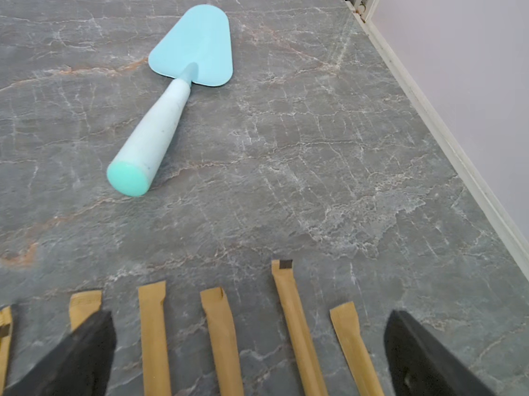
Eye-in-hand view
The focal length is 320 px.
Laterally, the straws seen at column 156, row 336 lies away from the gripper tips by 45 mm left.
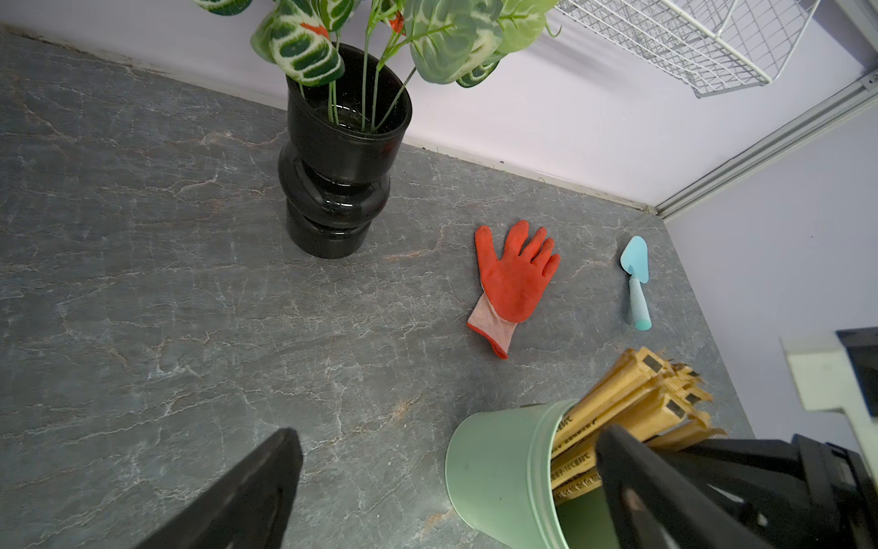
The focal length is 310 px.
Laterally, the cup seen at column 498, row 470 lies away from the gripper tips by 44 mm right.
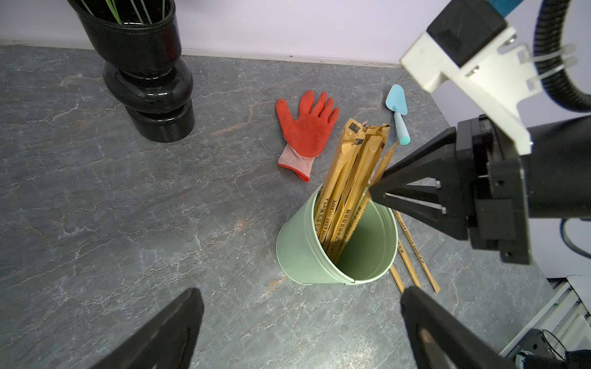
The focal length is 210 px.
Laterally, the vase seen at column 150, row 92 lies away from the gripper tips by 192 mm left.
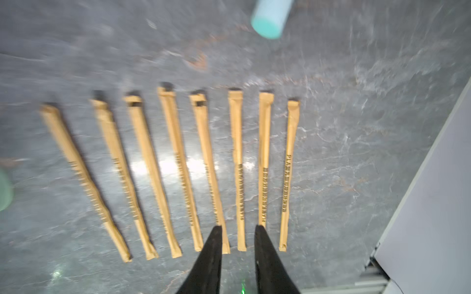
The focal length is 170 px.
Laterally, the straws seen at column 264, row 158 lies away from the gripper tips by 33 mm right.
